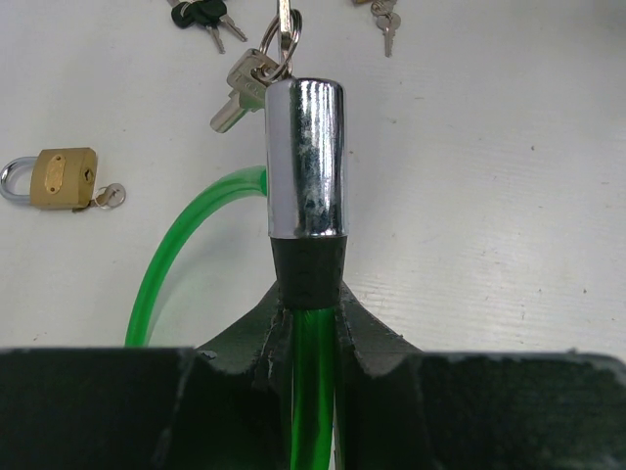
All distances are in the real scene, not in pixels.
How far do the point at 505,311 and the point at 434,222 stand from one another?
0.076 meters

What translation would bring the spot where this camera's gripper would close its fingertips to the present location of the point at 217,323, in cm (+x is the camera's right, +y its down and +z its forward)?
(-6.7, 4.1, 11.6)

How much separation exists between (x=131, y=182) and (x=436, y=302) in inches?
9.71

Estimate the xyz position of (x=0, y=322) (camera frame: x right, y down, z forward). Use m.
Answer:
(-0.228, 0.061, 0.276)

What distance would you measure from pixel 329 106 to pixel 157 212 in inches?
9.19

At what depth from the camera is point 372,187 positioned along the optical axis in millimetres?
286

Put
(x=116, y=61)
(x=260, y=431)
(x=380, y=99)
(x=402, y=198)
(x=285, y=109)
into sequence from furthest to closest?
(x=116, y=61), (x=380, y=99), (x=402, y=198), (x=285, y=109), (x=260, y=431)

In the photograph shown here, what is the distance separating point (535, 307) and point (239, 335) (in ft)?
0.777

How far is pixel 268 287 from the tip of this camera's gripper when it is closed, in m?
0.126

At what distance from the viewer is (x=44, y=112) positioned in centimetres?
32.5

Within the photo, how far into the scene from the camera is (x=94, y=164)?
0.993 feet

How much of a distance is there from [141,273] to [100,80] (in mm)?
181

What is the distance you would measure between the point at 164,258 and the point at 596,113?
1.092 feet

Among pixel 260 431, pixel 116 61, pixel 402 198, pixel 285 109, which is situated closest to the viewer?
pixel 260 431

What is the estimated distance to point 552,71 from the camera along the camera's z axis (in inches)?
11.96

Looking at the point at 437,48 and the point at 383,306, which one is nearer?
the point at 383,306

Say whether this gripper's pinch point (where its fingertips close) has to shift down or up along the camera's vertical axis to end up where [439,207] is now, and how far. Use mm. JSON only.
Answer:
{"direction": "up", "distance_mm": 41}

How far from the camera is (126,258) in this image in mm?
283

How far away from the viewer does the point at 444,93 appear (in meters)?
0.304

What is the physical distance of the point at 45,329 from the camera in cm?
27.2

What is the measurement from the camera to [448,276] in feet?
0.867

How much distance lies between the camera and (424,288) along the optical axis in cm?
26.3

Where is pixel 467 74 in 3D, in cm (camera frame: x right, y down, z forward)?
(12.4, -13.3, 30.8)

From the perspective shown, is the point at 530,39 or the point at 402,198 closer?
the point at 402,198

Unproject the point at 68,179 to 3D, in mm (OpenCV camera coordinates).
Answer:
(-184, -45, 286)

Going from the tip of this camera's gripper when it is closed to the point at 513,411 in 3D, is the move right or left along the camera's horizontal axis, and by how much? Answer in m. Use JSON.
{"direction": "right", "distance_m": 0.016}

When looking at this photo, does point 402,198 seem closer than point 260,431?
No
